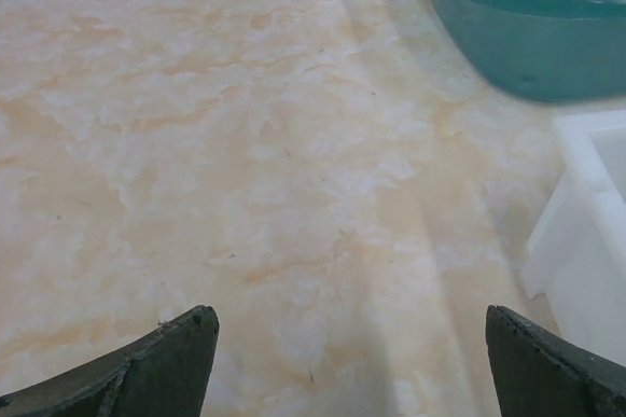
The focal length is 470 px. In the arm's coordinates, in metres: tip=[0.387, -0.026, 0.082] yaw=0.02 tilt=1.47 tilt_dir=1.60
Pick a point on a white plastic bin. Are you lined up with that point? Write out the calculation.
White plastic bin: pixel (594, 266)
Going straight down, the gripper lands at: (357, 387)
Error right in the picture: about 0.090 m
Error up in the picture: about 0.027 m
Picture right, in the arm's axes = (cos(yaw), sin(yaw)) = (cos(0.02), sin(0.02)) = (1.000, 0.020)
Picture up, in the arm's axes = (-sin(yaw), cos(yaw)) = (-0.020, 1.000)
Move = error right * picture right + error up * picture up = 0.090 * (1.000, 0.020) + 0.027 * (-0.020, 1.000) = (0.089, 0.029) m
Goal = tip + move = (0.387, -0.026) + (0.089, 0.029) = (0.476, 0.003) m
Length of the move = sqrt(0.089^2 + 0.029^2) = 0.094 m
Lined up (within 0.02 m)? 0.094 >= 0.02, so no
